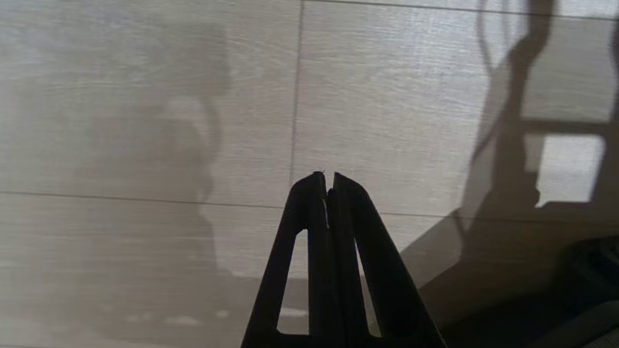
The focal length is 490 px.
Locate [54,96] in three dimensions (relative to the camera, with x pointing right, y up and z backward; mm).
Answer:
(-246, 75, -463)

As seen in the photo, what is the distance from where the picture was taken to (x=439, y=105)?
477mm

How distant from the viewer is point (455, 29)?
455 mm

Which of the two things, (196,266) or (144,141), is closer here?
(144,141)

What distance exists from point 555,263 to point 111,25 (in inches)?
20.23

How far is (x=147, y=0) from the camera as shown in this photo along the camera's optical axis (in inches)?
17.28

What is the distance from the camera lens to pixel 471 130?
0.486 meters

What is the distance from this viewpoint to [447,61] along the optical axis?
464 mm

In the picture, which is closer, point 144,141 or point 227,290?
point 144,141

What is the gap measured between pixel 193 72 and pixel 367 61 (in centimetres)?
16.2

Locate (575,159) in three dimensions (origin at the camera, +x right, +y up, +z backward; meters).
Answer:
(0.264, 0.013, -0.498)

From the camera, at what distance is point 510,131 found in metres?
0.487

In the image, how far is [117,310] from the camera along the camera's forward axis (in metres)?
0.543

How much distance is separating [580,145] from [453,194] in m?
0.128

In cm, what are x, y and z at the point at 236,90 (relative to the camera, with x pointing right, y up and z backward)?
(-7.0, 7.9, -46.6)

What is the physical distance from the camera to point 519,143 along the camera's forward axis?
0.491 meters

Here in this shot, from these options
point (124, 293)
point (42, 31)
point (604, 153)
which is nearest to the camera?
point (42, 31)

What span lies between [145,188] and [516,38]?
0.384 meters

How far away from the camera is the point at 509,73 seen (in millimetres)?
469

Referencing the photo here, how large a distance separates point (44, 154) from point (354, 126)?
1.026ft

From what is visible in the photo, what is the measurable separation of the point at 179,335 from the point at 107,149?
0.233 meters

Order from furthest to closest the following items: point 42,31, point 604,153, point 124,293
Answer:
point 124,293, point 604,153, point 42,31

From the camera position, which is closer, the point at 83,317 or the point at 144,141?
the point at 144,141
